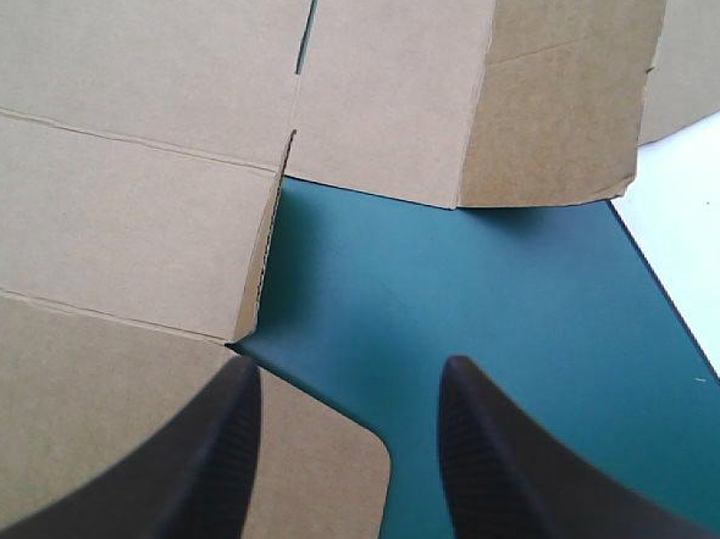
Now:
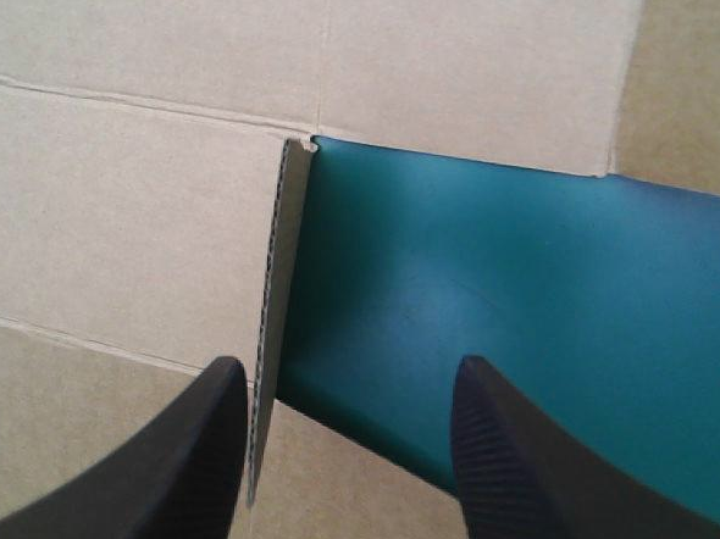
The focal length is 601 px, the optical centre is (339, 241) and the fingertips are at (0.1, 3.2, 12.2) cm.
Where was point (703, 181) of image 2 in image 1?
[505, 201]
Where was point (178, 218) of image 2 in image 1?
[177, 224]
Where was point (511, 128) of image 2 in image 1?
[402, 178]
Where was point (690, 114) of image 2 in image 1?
[498, 168]
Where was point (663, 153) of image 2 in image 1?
[485, 190]
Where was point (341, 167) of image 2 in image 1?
[295, 195]
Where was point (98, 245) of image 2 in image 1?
[106, 239]
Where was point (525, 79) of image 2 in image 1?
[410, 151]
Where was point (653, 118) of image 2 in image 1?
[480, 173]
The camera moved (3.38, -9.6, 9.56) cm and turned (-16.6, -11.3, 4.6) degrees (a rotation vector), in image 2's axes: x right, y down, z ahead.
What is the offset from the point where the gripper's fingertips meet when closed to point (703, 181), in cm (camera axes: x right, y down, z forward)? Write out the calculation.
Match in image 1: (505, 201)
Lens distortion: small
With the camera's turn undone = (505, 201) rotated by (16.6, 11.3, -4.6) degrees = (648, -15)
Disparity in y = -15 - 181 = -196 px
Pixels from centre = -15 - 241 = -256 px
Depth = (focal length · move down - pixels from centre · move ahead) / disparity = (601 · (-9.6) - (-256) · 9.56) / (-196) = (-5769.6 - (-2447.36)) / (-196) = -3322.24 / (-196) = 17.0 cm
Right of the camera = (x - centre x) · depth / focal length = (703 - 339) · 17.0 / 601 = 10.3 cm
Down from the camera = (y - centre y) · depth / focal length = (181 - 241) · 17.0 / 601 = -1.7 cm
From the fingertips = (right, down, depth) - fingertips = (10.3, -1.7, 17.0) - (0.1, 3.2, 12.2) = (10.2, -4.9, 4.8) cm
Is that point where the fingertips would close? no
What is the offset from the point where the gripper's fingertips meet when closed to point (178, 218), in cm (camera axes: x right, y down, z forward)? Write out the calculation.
Match in image 1: (177, 224)
Lens distortion: small
With the camera's turn undone = (177, 224) rotated by (16.6, 11.3, -4.6) degrees = (287, 55)
Disparity in y = 55 - 218 = -163 px
Pixels from centre = 55 - 241 = -186 px
Depth = (focal length · move down - pixels from centre · move ahead) / disparity = (601 · (-9.6) - (-186) · 9.56) / (-163) = (-5769.6 - (-1778.16)) / (-163) = -3991.44 / (-163) = 24.5 cm
Right of the camera = (x - centre x) · depth / focal length = (178 - 339) · 24.5 / 601 = -6.6 cm
Down from the camera = (y - centre y) · depth / focal length = (218 - 241) · 24.5 / 601 = -0.9 cm
From the fingertips = (right, down, depth) - fingertips = (-6.6, -0.9, 24.5) - (0.1, 3.2, 12.2) = (-6.7, -4.1, 12.3) cm
Is that point where the fingertips would close? no
